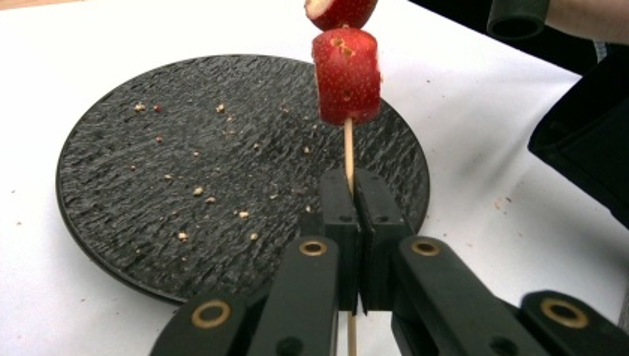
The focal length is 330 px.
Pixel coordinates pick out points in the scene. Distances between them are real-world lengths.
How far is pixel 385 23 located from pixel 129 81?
32.3 cm

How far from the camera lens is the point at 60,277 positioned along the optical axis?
14.8 centimetres

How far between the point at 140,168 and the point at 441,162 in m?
0.203

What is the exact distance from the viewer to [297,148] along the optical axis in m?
0.217

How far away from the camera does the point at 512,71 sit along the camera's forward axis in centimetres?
37.4

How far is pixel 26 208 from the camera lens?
169 millimetres

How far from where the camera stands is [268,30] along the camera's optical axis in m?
0.351

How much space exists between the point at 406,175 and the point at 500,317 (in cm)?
15.3

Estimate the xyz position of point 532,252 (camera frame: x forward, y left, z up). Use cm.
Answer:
(19.7, -13.3, -4.5)

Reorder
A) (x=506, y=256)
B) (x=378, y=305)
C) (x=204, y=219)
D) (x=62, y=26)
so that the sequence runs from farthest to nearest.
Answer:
(x=62, y=26) > (x=506, y=256) > (x=204, y=219) > (x=378, y=305)

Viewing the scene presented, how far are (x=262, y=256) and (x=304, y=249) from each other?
88 millimetres

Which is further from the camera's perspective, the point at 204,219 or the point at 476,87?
the point at 476,87

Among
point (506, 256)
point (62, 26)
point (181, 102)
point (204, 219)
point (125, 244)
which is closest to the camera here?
point (125, 244)

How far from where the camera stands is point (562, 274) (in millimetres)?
189

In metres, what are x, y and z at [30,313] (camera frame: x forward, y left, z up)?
(0.136, 0.120, -0.057)

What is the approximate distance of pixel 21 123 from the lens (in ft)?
0.684

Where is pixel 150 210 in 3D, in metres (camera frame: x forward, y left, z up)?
(0.162, 0.082, -0.016)

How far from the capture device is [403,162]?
0.683 feet

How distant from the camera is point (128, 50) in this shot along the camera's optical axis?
0.284 m

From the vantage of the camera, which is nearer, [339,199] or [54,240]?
[339,199]

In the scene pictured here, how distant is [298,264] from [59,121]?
9.05 inches

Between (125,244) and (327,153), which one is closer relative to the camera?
(125,244)

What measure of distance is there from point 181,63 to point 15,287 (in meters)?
0.170
